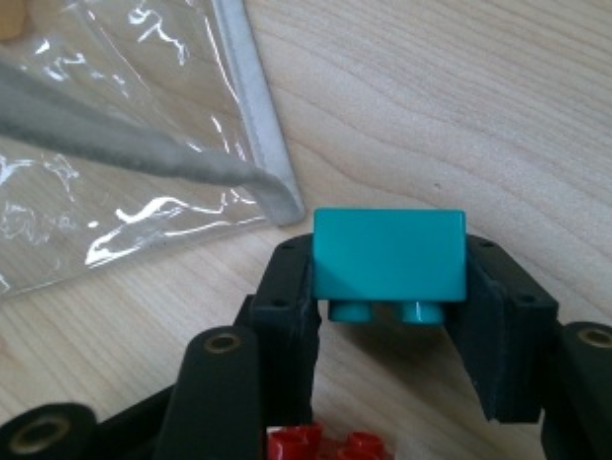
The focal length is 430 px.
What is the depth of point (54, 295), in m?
0.135
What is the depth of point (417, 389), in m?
0.114
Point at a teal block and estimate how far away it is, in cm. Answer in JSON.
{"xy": [389, 253], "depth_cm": 8.5}
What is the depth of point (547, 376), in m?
0.070
